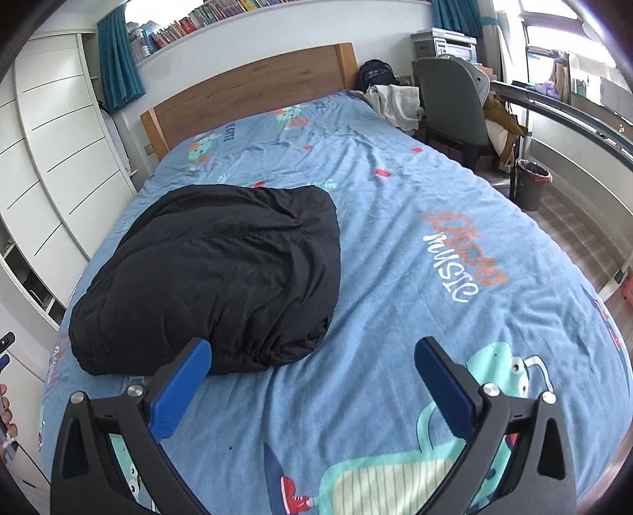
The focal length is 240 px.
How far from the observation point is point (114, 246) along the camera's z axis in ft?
2.414

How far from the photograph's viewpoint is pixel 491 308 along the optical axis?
0.262 m

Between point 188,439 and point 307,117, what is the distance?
134.0 cm

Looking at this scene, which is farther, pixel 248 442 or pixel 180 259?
pixel 180 259

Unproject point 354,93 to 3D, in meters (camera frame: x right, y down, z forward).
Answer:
(0.256, -1.080, 1.223)

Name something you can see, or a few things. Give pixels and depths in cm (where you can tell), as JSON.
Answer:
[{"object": "bed", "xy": [395, 206], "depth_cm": 46.4}, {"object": "black padded jacket", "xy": [220, 273], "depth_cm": 27.2}, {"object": "dark backpack", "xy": [378, 71], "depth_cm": 115.8}, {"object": "grey chair", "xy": [451, 107], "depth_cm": 84.9}, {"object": "small bin", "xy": [532, 181]}]

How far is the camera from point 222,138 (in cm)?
119.4

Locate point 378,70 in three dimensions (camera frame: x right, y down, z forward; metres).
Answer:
(0.427, -1.281, 1.158)

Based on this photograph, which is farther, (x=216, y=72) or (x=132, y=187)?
(x=132, y=187)

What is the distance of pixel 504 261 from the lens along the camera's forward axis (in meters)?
0.306

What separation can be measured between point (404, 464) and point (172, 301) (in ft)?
0.989

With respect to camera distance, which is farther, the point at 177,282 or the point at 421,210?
the point at 421,210

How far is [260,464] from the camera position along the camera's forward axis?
200 millimetres

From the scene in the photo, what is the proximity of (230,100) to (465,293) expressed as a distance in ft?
5.578

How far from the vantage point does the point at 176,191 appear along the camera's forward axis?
40.9 centimetres

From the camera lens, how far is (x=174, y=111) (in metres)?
1.250

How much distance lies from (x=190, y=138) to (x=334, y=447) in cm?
173.2

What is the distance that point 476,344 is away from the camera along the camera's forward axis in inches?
9.26
